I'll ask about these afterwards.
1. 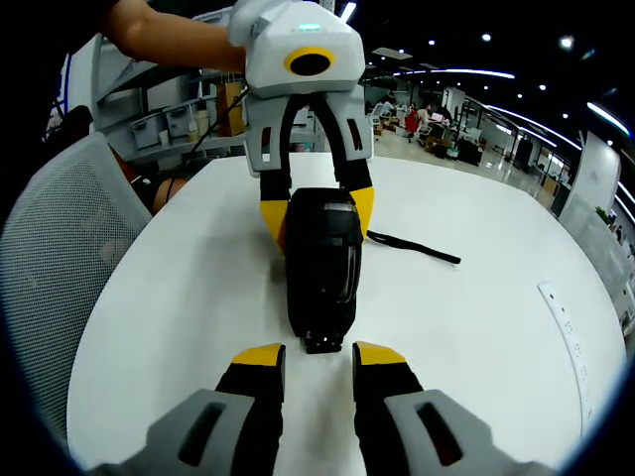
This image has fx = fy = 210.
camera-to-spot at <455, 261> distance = 8 in
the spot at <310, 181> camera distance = 14 in
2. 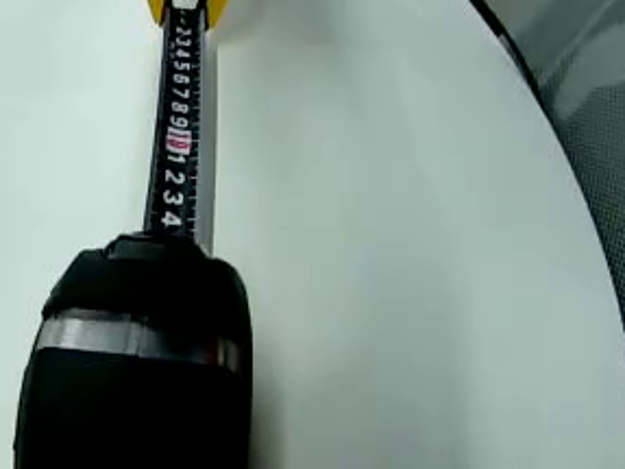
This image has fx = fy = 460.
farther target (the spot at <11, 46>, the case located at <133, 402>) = the spot at <11, 46>
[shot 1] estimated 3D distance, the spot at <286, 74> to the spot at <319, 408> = 8 in
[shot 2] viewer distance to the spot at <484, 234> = 9 in
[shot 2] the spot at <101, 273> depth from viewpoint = 3 in
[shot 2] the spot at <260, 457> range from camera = 6 in
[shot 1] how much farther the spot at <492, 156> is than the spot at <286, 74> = 138 in
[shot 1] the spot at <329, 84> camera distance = 4 in
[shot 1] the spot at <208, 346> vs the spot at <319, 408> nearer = the spot at <319, 408>
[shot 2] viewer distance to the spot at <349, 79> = 11 in
